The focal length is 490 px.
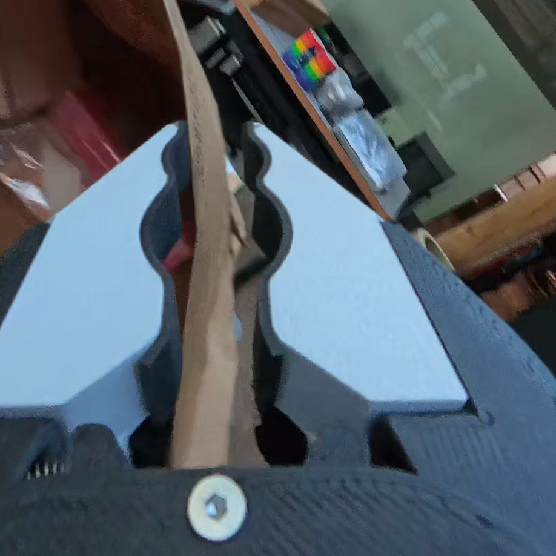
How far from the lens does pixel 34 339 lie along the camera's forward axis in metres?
0.072

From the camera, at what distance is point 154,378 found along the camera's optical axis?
75 millimetres

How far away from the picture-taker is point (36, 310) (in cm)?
7.6

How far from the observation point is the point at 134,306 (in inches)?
3.09

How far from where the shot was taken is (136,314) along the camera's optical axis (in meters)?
0.077

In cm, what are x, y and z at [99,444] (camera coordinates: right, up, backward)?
(-2.2, -1.9, -6.3)

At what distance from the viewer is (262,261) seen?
262.3 centimetres

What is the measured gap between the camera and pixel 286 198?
101mm

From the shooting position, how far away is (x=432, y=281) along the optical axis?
0.286 ft

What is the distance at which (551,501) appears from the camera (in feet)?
0.213

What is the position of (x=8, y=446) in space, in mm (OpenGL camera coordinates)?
(-33, -20, -62)

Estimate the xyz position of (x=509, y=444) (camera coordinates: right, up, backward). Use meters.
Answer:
(0.027, -0.019, -0.069)
